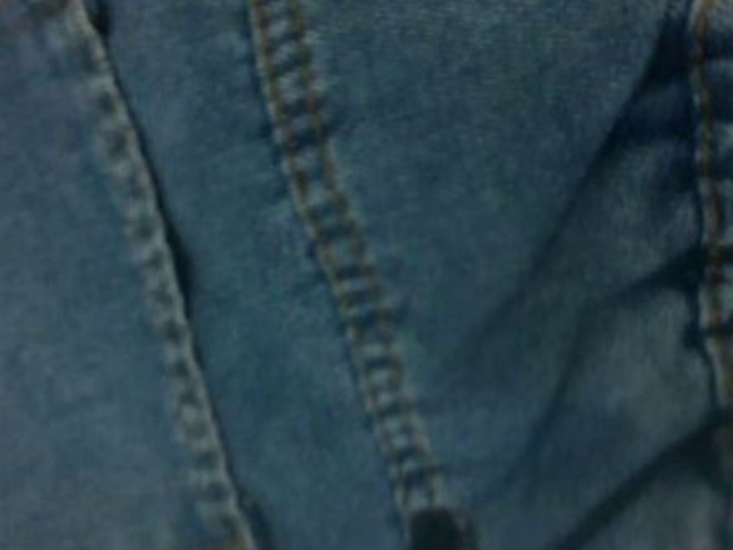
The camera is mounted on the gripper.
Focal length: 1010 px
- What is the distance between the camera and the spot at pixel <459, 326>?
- 6.1 inches.
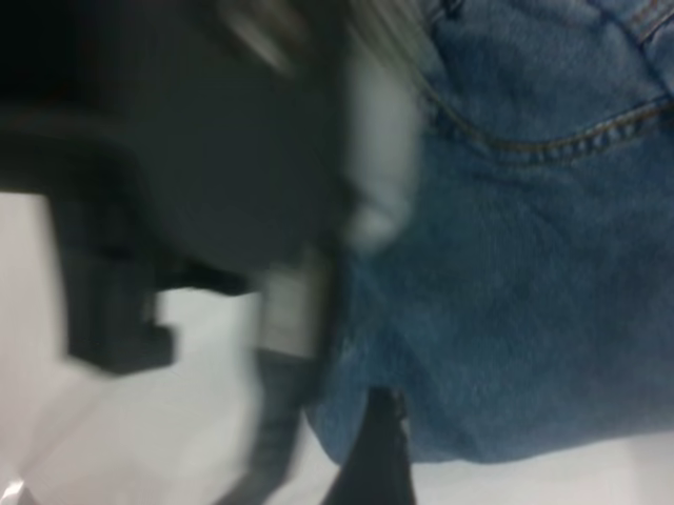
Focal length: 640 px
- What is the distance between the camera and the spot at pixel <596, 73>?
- 9.9 inches.
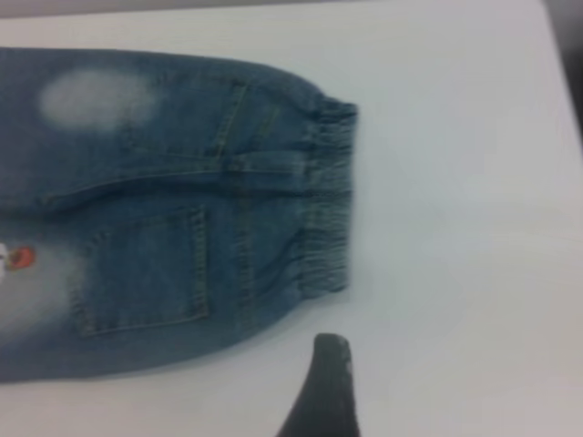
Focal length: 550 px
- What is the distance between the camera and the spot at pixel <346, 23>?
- 26.0 inches.
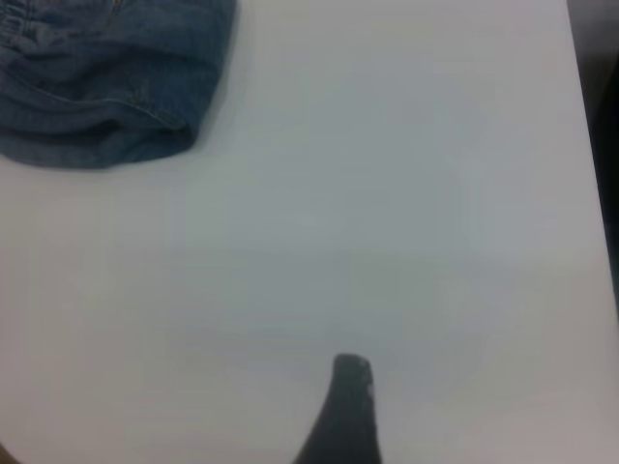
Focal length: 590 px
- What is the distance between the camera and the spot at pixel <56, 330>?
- 17.0 inches.
